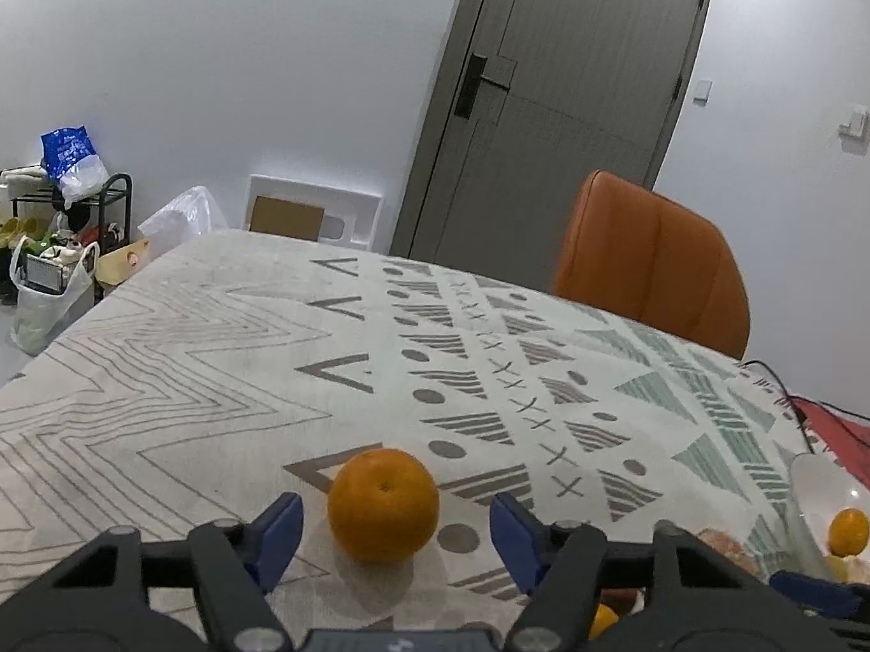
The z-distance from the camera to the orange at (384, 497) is 6.3 inches.
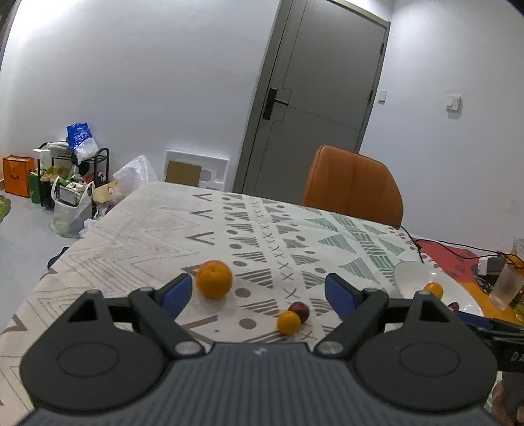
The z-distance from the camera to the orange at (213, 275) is 9.8 inches.
